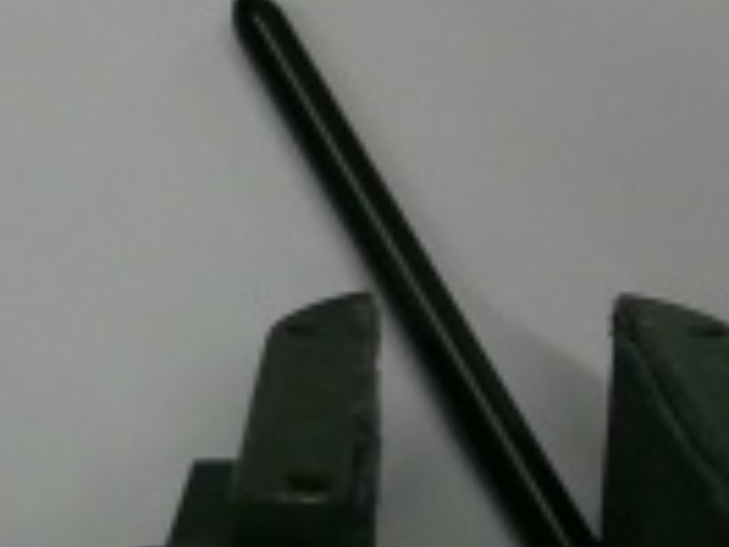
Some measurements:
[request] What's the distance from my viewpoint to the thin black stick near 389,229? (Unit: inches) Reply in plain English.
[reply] The depth is 4.7 inches.
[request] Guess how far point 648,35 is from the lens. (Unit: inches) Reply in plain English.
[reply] I'd say 5.1 inches.
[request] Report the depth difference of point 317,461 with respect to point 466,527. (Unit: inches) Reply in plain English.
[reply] Looks like -1.5 inches.
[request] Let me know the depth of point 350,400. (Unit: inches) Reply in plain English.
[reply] Depth: 3.1 inches.
